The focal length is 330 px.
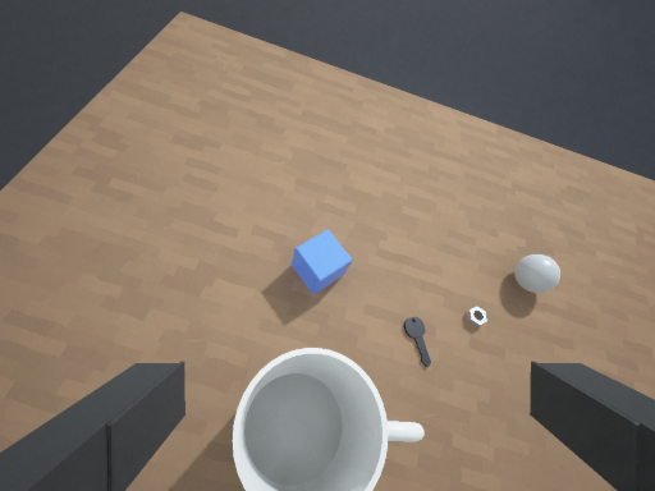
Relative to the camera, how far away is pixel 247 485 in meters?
0.152

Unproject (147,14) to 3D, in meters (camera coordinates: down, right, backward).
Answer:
(-0.987, -0.768, -1.404)

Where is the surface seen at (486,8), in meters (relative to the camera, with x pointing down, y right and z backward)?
(-1.485, 0.996, -2.055)

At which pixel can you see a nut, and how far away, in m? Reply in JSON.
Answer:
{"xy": [473, 320], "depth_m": 0.313}

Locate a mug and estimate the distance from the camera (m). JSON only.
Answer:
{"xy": [314, 426], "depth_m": 0.250}

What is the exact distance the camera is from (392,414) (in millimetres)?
268

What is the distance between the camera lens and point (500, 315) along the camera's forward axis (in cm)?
33.1

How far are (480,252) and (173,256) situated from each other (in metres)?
0.315

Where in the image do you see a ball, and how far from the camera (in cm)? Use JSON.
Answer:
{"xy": [537, 272], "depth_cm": 32.2}

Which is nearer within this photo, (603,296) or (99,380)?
(99,380)

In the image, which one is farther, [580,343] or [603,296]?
[603,296]

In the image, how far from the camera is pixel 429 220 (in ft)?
1.214

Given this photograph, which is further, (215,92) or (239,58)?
(239,58)

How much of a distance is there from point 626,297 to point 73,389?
1.776 feet

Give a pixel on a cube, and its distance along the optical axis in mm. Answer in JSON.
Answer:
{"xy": [320, 261], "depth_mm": 279}

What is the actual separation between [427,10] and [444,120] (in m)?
1.905

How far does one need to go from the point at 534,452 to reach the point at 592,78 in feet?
7.886

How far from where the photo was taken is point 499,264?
14.20 inches

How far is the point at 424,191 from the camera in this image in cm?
38.9

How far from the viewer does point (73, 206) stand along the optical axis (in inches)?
11.74

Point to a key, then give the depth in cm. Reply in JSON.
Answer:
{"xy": [417, 335], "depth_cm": 30.0}

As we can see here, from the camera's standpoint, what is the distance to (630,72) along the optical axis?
6.650ft
